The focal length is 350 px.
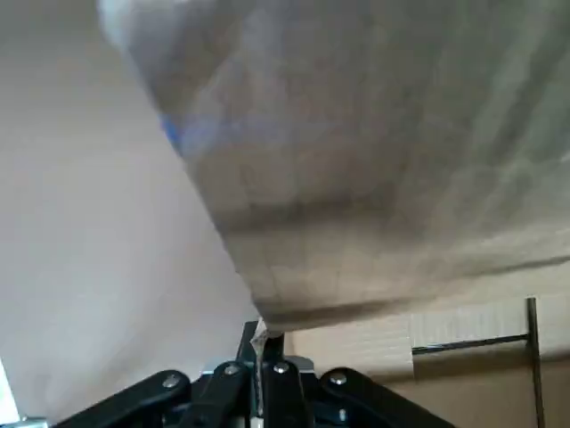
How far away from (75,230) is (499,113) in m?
0.389

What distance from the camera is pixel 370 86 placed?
3.54 inches

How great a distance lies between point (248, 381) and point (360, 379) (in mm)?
34

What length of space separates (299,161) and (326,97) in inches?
0.79

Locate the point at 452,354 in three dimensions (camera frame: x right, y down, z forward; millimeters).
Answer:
(168, 140, 344)

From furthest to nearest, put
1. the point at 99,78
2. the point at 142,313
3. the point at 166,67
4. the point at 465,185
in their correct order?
the point at 142,313 → the point at 99,78 → the point at 465,185 → the point at 166,67

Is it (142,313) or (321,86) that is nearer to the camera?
(321,86)

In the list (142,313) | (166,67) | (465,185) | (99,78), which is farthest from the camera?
(142,313)

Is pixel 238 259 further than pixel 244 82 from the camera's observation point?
Yes

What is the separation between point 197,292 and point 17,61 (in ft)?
0.961

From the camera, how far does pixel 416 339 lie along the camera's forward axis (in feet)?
1.132

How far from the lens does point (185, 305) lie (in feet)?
1.184

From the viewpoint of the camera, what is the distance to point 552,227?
134 millimetres

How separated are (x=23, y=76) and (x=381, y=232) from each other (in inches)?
15.63

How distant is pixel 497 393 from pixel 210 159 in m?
0.387

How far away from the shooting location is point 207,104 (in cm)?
9.3

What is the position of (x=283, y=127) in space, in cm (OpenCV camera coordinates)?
(-0.1, -2.4, 9.6)

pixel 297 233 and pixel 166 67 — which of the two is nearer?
pixel 166 67

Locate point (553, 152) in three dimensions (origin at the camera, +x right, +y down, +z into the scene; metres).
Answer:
(0.086, -0.020, 0.110)

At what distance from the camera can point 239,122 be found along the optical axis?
9.6 centimetres

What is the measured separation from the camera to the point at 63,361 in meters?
0.384

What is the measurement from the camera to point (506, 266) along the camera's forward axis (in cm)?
14.8

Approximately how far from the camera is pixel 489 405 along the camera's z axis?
0.343 meters
